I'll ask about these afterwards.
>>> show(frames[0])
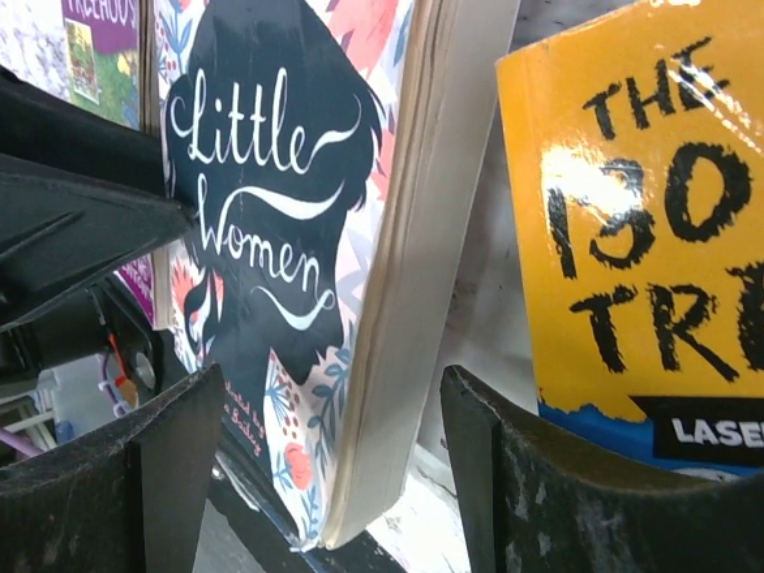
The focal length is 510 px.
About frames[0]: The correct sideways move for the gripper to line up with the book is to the right.
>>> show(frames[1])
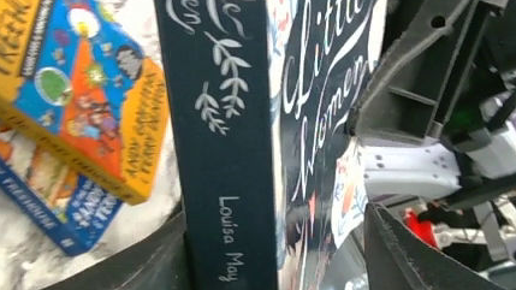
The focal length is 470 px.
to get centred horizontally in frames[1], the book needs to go right.
